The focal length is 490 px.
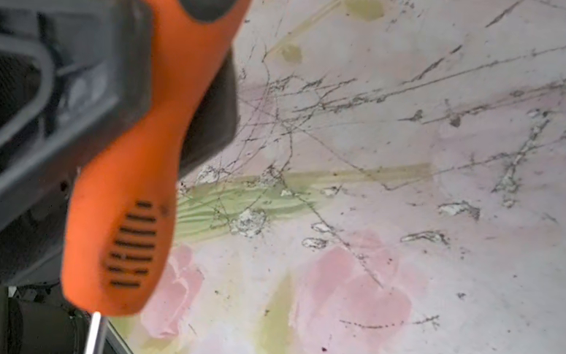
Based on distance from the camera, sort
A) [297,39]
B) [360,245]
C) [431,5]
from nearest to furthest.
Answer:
[360,245], [431,5], [297,39]

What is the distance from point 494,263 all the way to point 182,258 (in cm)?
18.6

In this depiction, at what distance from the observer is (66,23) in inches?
2.78

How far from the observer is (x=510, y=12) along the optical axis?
303 mm

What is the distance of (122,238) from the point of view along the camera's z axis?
75 mm

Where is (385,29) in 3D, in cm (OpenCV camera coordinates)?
(5.4, -8.1, 33.4)

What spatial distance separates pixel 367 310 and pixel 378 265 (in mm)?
23

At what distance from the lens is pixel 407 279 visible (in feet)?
0.931

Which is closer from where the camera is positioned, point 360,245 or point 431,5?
point 360,245

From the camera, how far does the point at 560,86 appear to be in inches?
11.08

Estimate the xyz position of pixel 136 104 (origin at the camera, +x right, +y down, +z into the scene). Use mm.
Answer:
(-21, -10, 68)

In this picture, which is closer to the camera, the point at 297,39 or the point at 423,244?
the point at 423,244

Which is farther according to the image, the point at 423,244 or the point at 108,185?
the point at 423,244

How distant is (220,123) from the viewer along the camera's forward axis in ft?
0.299

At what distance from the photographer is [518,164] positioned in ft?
0.914

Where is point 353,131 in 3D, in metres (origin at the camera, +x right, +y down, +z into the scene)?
(0.036, -0.025, 0.323)

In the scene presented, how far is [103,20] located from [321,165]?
0.264 m

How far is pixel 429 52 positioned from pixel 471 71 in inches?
0.98

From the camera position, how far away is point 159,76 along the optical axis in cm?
7.3

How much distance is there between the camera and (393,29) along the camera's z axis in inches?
13.03

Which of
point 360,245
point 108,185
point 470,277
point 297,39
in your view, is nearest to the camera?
point 108,185

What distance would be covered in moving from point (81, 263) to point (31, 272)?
4.5cm

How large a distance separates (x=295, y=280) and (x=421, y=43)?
0.143 m
